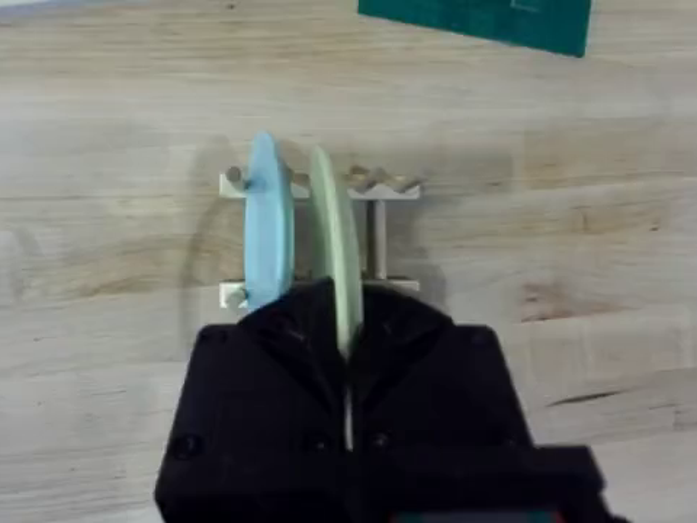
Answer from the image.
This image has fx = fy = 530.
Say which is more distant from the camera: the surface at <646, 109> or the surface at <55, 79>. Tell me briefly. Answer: Looks like the surface at <646, 109>.
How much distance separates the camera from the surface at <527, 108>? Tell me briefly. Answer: About 366mm from the camera.
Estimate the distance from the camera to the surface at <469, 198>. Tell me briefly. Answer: 362mm, roughly.
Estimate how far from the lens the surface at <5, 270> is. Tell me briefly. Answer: 321mm or so.
